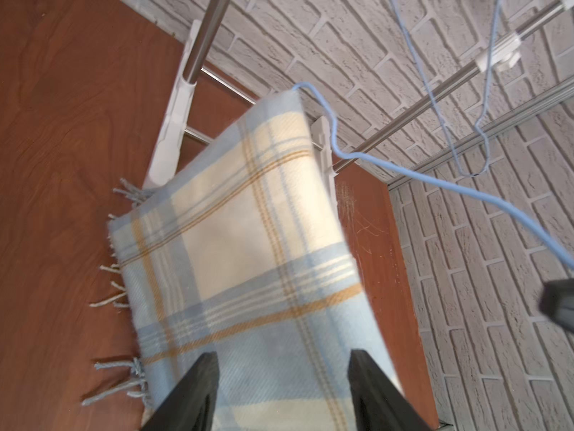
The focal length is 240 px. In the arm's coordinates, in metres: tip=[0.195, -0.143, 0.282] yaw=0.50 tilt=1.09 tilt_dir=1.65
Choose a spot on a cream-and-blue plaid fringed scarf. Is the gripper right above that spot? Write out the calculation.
Cream-and-blue plaid fringed scarf: pixel (242, 282)
Where the gripper would land: (156, 357)
Offset right in the image ≈ 0.029 m
Offset up in the image ≈ 0.053 m
Image right, in the arm's axes = (cos(yaw), sin(yaw)) = (cos(0.50), sin(0.50)) = (0.878, 0.479)
Image up, in the arm's axes = (-sin(yaw), cos(yaw)) = (-0.479, 0.878)
Move = offset right × image right + offset up × image up = 0.029 × (0.878, 0.479) + 0.053 × (-0.479, 0.878) = (0.000, 0.060) m
Target = tip + move = (0.195, -0.143) + (0.000, 0.060) = (0.195, -0.083) m
Length of the move = √(0.000² + 0.060²) = 0.060 m
Lined up (within 0.02 m)? 0.060 ≥ 0.02, so no
